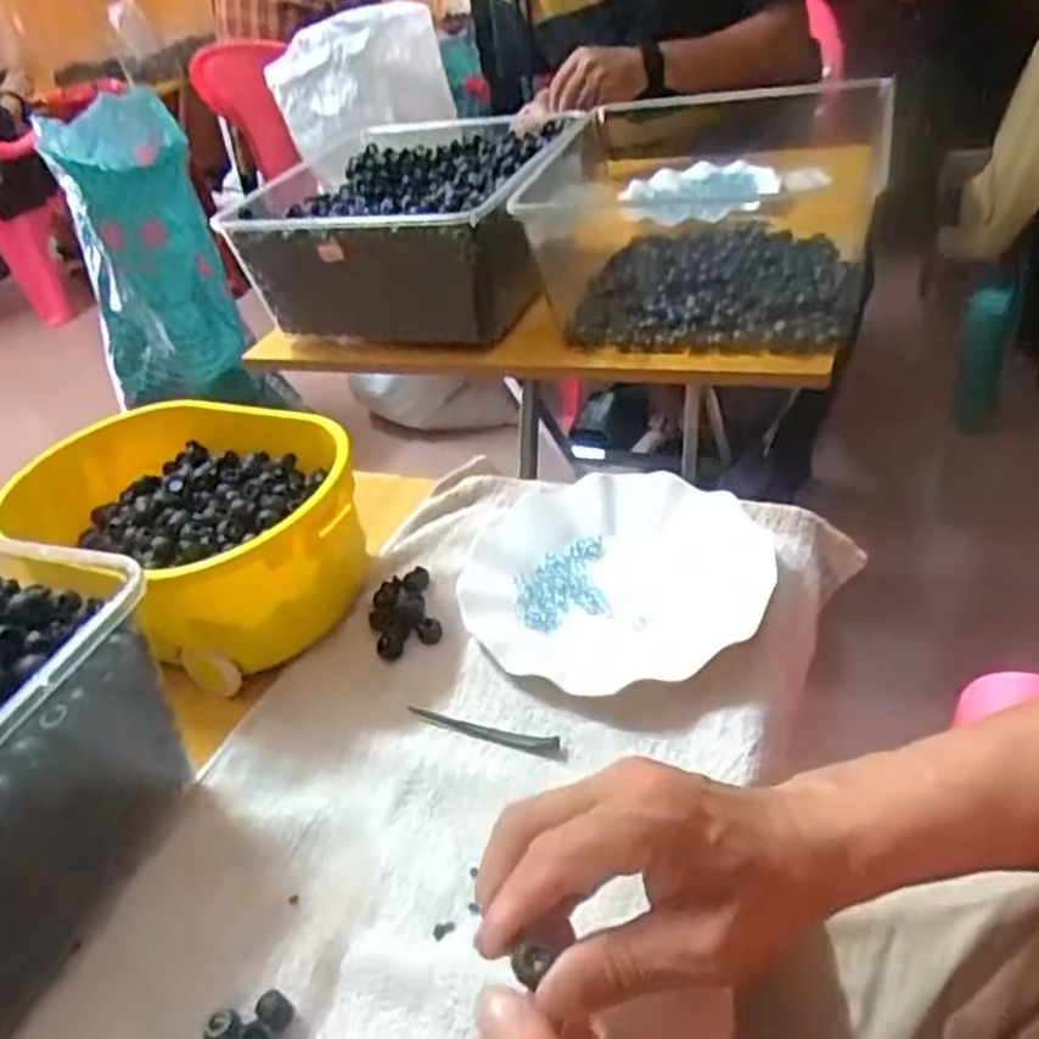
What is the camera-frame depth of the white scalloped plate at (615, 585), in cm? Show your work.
Edge pixels: (456, 583), (776, 583)
True span across the line of sight ≈ 19.7 cm
Span in the image = 776 - 456 = 320 px
Focal length ≈ 890 px
Distance from the camera = focal length * true span / span in the image = 890 * 19.7 / 320 = 54.8 cm
